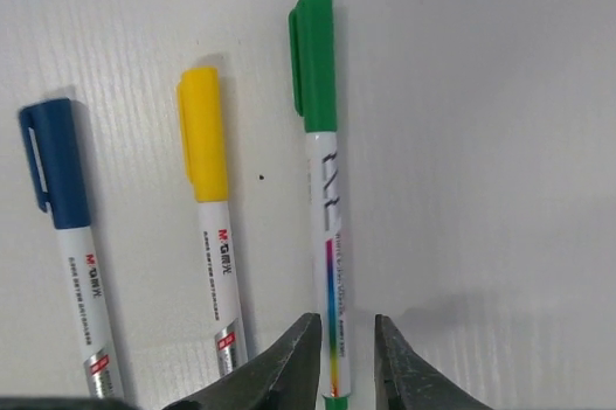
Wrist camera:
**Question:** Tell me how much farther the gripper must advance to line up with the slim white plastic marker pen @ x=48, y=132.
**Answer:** About 4.2 cm

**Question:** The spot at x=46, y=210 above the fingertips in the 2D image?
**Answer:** Yes

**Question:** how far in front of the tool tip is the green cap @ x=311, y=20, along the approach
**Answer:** About 6.6 cm

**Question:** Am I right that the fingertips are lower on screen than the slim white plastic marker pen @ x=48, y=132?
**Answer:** Yes

